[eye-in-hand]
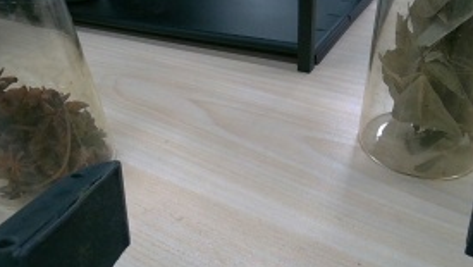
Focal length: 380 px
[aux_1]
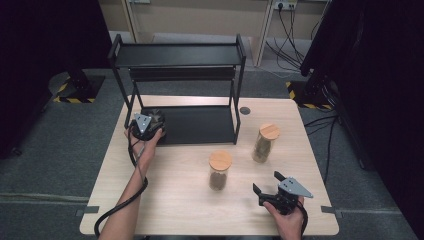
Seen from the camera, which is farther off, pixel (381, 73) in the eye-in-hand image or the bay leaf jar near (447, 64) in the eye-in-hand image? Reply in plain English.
Pixel (381, 73) in the eye-in-hand image, I'd say.

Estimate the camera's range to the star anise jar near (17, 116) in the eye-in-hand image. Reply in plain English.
It's roughly 156 mm from the lens.

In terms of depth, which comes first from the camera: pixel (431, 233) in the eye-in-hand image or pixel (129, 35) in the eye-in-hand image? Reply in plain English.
Pixel (431, 233) in the eye-in-hand image is the nearer one.

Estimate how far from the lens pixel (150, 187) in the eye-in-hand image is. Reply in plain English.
190 mm, roughly.

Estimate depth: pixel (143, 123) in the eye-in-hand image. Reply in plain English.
The depth is 238 mm.

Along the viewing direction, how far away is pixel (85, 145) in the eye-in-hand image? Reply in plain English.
Roughly 180 mm.

